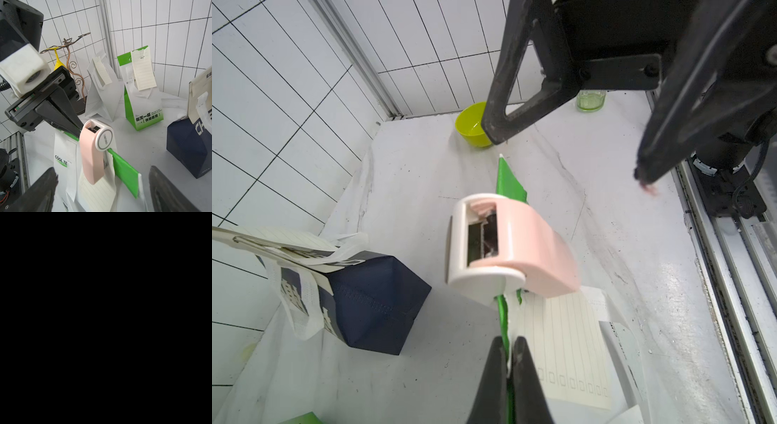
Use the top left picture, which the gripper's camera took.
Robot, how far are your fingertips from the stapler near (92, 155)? Roughly 1.3 inches.
